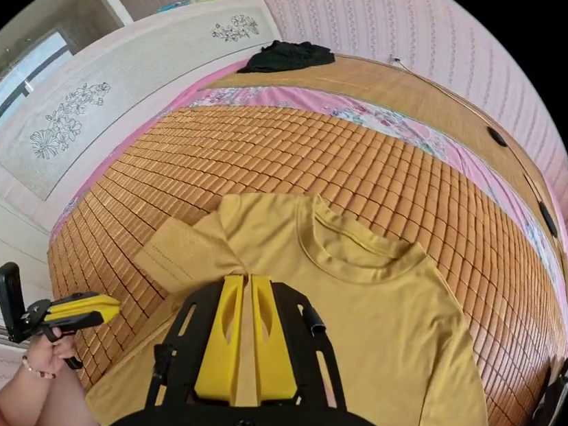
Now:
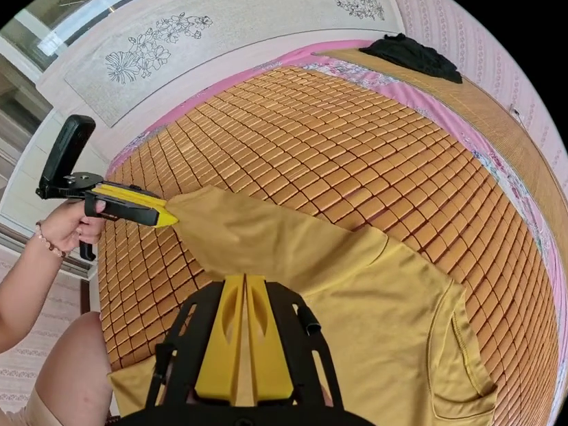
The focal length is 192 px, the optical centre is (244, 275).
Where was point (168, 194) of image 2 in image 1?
[101, 242]
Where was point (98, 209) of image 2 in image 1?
moved
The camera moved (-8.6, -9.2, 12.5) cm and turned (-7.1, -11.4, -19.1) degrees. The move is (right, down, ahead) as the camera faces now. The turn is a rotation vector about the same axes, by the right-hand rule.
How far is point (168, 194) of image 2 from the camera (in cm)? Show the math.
In image 1: (101, 242)
Lens distortion: too large to triangulate
Estimated depth ≈ 37.8 cm
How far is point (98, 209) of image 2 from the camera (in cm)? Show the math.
In image 1: it moved, so can't triangulate
Estimated depth ≈ 20.1 cm
